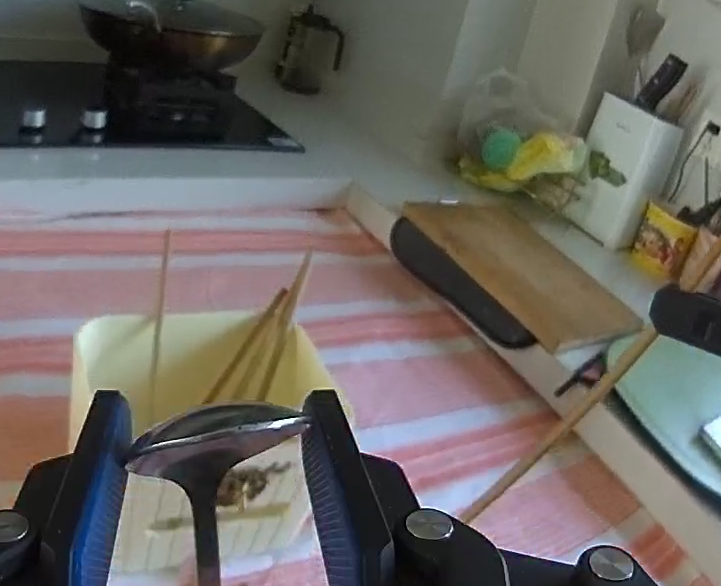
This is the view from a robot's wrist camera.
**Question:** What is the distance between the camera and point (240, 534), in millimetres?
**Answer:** about 387 mm

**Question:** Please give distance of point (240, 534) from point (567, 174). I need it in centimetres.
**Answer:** about 86.5 cm

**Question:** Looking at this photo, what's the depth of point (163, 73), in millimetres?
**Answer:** about 905 mm

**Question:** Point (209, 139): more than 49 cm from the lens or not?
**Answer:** yes

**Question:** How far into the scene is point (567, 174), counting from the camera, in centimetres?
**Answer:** about 103.4 cm

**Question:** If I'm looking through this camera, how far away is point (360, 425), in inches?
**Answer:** about 22.2 in

